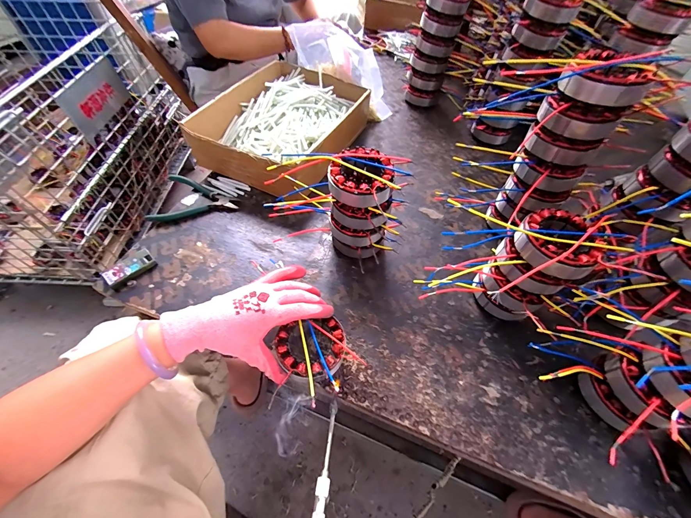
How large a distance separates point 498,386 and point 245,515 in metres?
0.716

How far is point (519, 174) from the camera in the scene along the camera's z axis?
1.422ft

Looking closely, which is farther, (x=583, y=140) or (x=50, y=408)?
(x=583, y=140)

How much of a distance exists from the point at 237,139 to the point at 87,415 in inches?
19.86

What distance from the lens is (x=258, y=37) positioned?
82.6 centimetres

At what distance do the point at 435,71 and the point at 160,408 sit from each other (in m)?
0.845

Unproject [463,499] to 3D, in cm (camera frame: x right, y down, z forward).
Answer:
(29.3, 59.6, 73.5)

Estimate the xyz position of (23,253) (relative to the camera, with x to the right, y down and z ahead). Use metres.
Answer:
(-0.969, -0.017, 0.893)

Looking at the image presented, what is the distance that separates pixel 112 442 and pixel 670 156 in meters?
0.717

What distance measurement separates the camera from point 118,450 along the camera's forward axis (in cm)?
30.6

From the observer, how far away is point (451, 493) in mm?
740

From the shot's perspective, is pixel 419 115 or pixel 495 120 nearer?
pixel 495 120

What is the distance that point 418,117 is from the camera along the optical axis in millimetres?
738

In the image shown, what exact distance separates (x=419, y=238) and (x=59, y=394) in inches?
19.30

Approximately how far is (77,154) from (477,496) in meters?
1.525

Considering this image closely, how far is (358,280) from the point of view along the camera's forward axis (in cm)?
46.2

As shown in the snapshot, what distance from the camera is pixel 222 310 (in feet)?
1.081

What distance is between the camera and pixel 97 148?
0.849 m

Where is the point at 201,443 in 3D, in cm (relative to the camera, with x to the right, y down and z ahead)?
(-19.2, 24.6, 39.6)

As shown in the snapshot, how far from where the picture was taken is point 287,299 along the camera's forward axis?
355mm

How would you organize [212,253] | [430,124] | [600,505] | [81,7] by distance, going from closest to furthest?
[600,505] < [212,253] < [430,124] < [81,7]

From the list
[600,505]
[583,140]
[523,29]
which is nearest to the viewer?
[600,505]

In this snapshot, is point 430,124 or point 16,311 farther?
point 16,311
